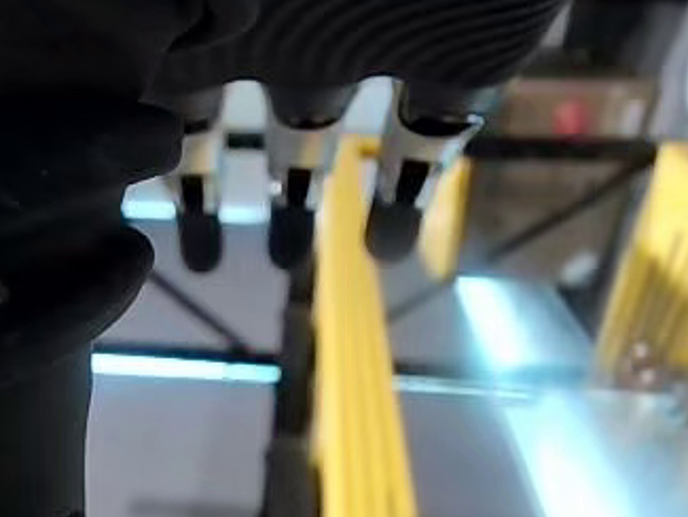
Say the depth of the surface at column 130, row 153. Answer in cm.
Its depth is about 6.4 cm.
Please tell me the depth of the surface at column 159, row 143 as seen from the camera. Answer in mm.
Maybe 69 mm.
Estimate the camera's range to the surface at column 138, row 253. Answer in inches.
Close to 2.8 in.
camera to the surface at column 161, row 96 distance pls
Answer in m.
Roughly 0.103 m.
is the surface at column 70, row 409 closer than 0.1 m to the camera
Yes.
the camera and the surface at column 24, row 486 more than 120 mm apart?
No.
